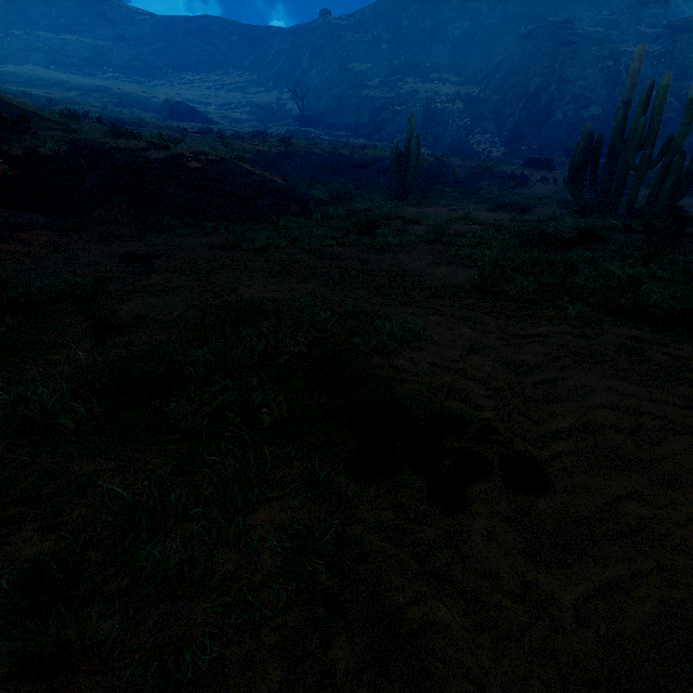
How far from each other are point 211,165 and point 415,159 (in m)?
11.0

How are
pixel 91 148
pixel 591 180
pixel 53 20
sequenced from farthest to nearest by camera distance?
1. pixel 53 20
2. pixel 591 180
3. pixel 91 148

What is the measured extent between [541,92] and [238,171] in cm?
4758

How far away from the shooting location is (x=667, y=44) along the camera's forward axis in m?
40.3

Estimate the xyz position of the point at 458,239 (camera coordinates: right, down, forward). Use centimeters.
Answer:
(259, -246, 800)

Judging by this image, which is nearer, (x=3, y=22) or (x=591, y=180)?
(x=591, y=180)

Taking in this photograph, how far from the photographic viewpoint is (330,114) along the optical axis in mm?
54531

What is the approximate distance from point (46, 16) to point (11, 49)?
2253cm

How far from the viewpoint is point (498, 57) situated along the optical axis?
2089 inches

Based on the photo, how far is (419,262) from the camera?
19.0 ft

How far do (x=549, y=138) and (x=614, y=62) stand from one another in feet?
45.4

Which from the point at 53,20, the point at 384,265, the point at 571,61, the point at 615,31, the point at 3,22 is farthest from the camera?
the point at 53,20

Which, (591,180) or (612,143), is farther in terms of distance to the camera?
(591,180)

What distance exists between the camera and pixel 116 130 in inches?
512

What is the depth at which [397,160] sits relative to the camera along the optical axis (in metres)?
19.2

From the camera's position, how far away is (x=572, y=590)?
3.53 feet

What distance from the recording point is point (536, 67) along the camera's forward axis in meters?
44.7

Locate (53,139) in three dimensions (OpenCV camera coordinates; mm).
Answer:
(-8427, -5966, 9969)

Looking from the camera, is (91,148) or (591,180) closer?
(91,148)

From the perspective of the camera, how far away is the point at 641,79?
37.6m

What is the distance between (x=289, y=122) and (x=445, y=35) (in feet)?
111

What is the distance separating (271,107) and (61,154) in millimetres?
62434

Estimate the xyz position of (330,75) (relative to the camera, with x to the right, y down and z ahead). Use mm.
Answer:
(-2809, -48534, 62000)
